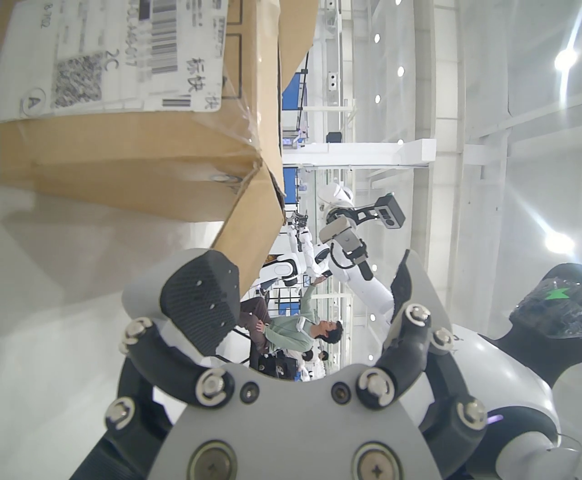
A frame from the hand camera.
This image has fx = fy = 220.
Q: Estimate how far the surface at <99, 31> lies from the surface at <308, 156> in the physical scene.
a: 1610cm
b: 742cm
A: b: 742cm
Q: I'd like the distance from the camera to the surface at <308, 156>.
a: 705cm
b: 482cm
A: a: 705cm
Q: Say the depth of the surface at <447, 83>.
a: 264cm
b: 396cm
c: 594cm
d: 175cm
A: c: 594cm
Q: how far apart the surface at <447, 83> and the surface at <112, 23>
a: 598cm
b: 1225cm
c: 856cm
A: c: 856cm
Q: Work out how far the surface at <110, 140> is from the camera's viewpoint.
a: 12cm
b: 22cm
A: a: 12cm
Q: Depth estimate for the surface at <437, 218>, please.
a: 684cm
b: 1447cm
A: a: 684cm
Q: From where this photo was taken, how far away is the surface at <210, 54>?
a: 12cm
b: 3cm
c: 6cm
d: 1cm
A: a: 12cm
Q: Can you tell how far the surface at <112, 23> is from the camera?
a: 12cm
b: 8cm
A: a: 12cm
